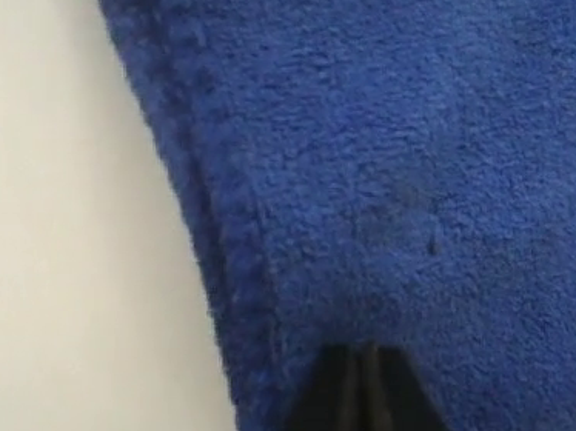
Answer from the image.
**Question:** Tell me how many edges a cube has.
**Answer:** A cube has twelve edges.

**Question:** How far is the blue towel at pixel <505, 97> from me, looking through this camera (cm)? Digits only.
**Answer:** 12.9

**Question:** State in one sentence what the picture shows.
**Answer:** It is a close-up of a blue, towel-like cloth lying on an off-white surface, with a blurry dark shape at the bottom edge.

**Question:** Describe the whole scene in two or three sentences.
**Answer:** A blue, fuzzy cloth that looks like a towel fills most of the view, with its thick hemmed edge running down the left side. A plain off-white surface shows to the left of it. A blurry dark shape, probably part of the gripper, pokes in at the bottom, and there is a small dark mark on the cloth.

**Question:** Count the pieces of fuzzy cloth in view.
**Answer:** Just one.

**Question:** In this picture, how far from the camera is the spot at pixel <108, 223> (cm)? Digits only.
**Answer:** 11.1

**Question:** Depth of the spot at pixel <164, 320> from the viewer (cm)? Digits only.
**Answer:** 11.5

